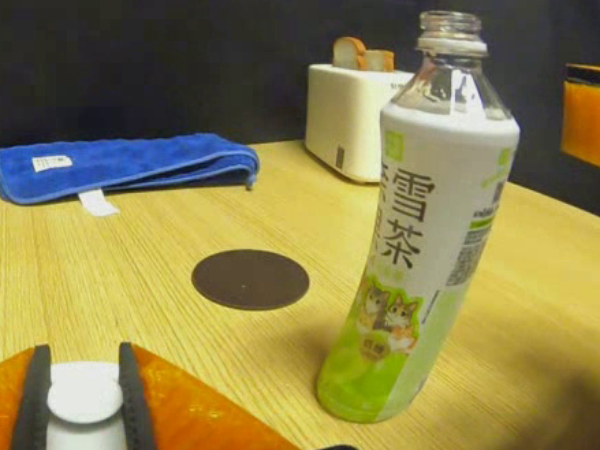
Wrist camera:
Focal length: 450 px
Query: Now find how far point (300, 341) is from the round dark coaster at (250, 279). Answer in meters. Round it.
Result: 0.09 meters
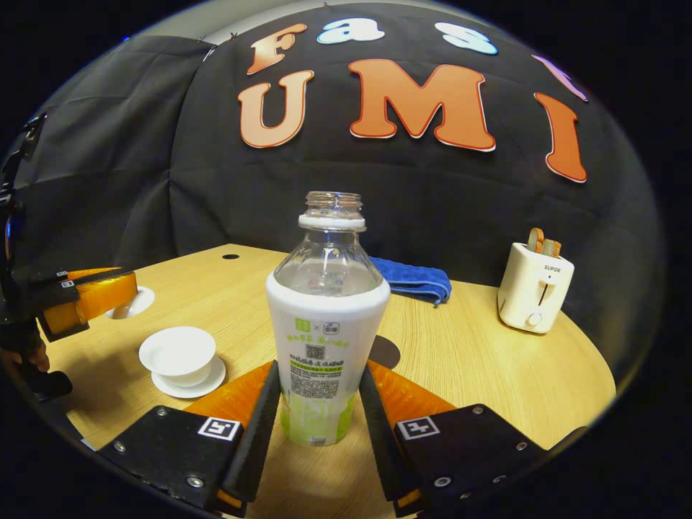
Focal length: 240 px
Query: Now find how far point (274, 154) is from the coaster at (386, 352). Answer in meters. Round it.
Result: 0.60 meters
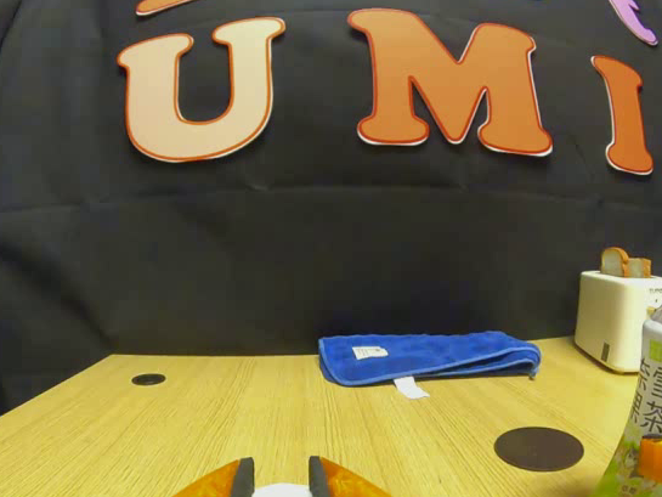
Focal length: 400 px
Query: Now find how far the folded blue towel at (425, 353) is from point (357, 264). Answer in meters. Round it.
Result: 0.21 meters
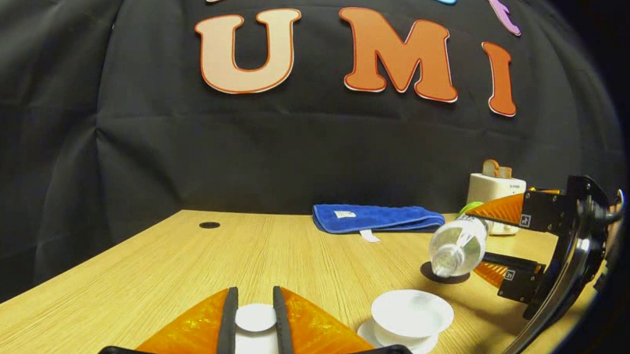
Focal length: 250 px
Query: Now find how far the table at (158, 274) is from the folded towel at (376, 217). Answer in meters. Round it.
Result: 0.55 meters
